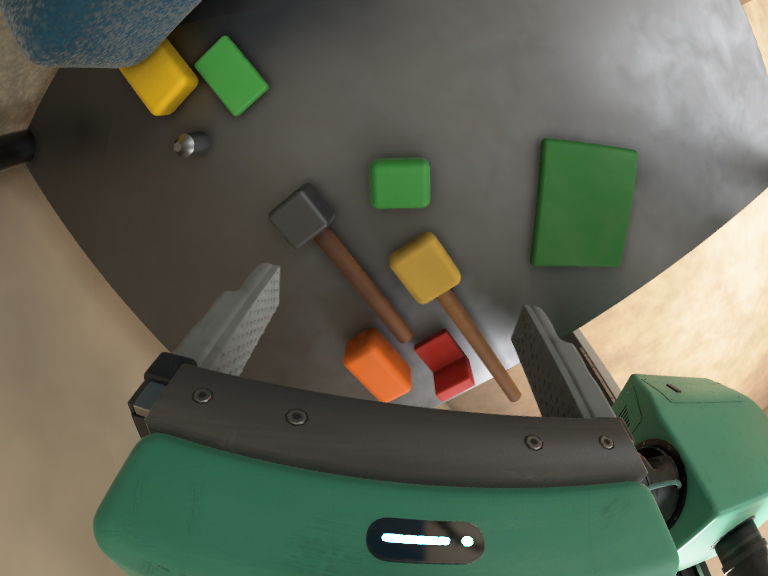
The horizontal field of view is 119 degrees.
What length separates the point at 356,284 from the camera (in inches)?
16.30

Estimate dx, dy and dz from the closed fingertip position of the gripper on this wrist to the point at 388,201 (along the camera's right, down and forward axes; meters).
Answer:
(-0.003, -0.093, 0.195)

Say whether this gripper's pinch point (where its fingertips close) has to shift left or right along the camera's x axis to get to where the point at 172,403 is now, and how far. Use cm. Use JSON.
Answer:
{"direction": "left", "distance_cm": 5.1}

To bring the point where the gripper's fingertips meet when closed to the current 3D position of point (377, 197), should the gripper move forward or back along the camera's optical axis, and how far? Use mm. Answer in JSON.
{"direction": "forward", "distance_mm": 194}

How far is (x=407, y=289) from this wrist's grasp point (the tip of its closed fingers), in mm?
277

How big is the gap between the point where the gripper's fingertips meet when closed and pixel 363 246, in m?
0.262

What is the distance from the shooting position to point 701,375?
173.2 centimetres

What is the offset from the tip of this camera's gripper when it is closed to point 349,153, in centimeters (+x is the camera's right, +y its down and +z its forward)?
(-4.4, -15.0, 20.7)

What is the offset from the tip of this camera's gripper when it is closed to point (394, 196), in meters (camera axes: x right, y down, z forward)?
(0.003, -0.098, 0.193)

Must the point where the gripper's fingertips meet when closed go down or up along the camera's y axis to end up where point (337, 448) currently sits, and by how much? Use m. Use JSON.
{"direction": "down", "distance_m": 0.023}

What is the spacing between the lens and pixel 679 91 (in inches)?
12.01

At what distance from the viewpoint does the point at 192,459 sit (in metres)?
0.054

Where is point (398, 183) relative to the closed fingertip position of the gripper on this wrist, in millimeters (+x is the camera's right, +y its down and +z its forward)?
(6, -110, 187)

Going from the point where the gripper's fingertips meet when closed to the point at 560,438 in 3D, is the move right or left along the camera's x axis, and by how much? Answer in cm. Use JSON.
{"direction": "right", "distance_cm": 3.2}

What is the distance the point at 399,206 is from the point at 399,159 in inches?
1.87

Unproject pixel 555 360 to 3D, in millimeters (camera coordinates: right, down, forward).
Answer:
(63, 27, 124)

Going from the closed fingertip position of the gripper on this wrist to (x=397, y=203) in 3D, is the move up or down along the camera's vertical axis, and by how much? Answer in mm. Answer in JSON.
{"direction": "up", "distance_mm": 92}

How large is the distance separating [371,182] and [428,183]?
0.056 m

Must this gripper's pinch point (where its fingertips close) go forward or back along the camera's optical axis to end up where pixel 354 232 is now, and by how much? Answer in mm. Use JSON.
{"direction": "forward", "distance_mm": 247}

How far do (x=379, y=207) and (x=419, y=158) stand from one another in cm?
6.5
